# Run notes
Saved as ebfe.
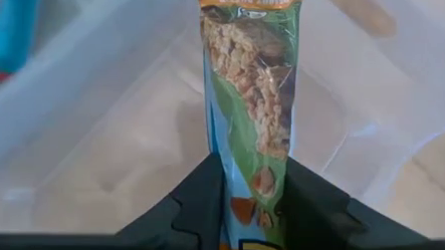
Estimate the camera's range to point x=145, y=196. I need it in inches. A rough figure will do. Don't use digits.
seven inches
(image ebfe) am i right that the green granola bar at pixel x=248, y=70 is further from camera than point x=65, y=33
no
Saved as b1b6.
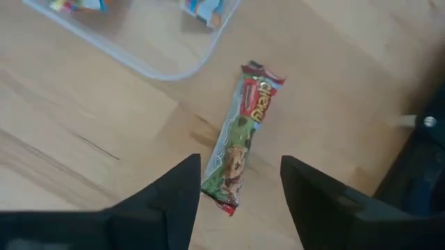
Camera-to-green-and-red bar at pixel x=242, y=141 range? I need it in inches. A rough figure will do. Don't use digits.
seven inches
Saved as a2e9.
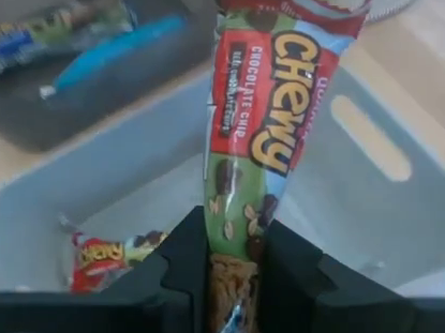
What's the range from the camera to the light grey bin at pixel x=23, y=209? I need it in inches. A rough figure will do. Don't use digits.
six inches
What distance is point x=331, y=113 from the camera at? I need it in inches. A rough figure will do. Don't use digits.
eight inches
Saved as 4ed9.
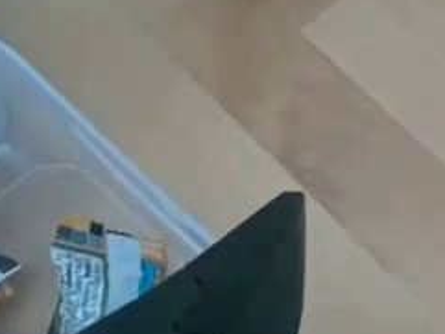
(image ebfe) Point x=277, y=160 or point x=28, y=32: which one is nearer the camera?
point x=277, y=160
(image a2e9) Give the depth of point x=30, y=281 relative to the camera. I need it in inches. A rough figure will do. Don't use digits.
six inches
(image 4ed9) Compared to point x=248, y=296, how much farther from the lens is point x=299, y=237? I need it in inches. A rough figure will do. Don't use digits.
one inch
